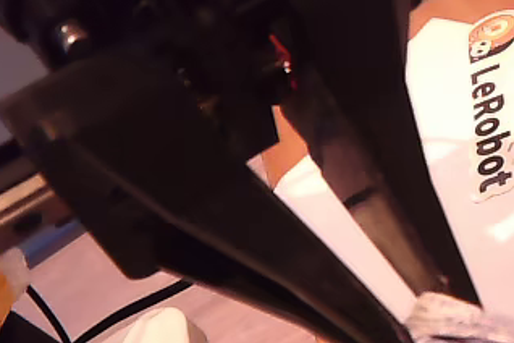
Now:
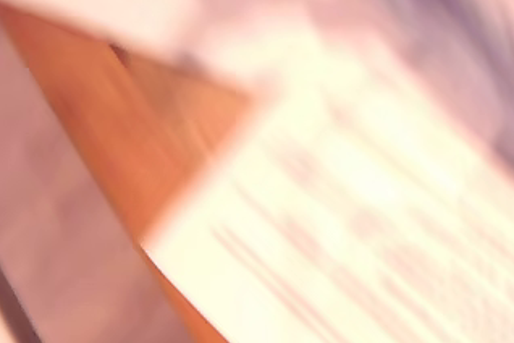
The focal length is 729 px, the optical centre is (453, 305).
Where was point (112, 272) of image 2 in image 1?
out of view
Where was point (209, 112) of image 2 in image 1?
out of view
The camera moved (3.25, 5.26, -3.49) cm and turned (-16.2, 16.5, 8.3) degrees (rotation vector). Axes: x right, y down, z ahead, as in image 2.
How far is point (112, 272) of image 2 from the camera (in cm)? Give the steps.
In image 1: out of view, so can't triangulate
Depth ≈ 33.9 cm
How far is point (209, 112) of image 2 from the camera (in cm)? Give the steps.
In image 1: out of view, so can't triangulate
Depth ≈ 34.8 cm
